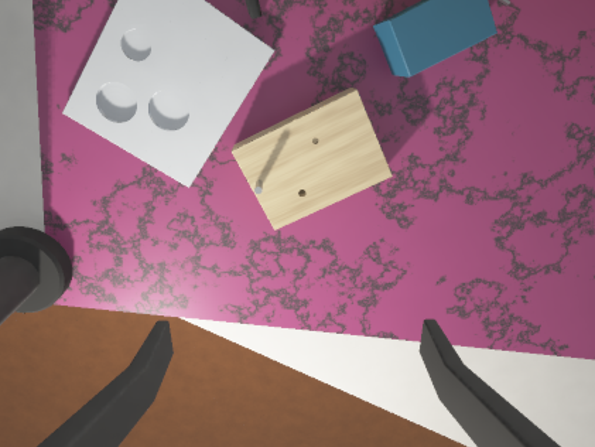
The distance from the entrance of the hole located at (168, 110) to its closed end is 5 millimeters.
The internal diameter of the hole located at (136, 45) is 25 millimeters.
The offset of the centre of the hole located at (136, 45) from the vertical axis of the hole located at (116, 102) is 53 millimeters.
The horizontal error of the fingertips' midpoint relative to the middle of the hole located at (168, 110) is 120 millimeters.
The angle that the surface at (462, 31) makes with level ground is 0 deg.
